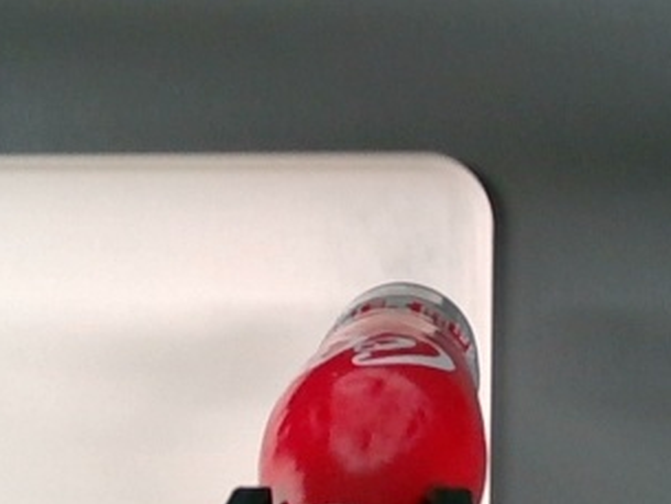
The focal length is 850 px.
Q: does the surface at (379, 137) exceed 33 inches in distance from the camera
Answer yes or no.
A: no
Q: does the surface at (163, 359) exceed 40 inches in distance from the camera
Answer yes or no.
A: no
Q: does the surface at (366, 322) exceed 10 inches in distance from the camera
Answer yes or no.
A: no
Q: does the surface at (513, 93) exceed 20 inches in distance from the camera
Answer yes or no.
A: no
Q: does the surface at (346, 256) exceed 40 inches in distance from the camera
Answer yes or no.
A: no
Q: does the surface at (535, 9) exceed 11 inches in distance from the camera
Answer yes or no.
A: yes
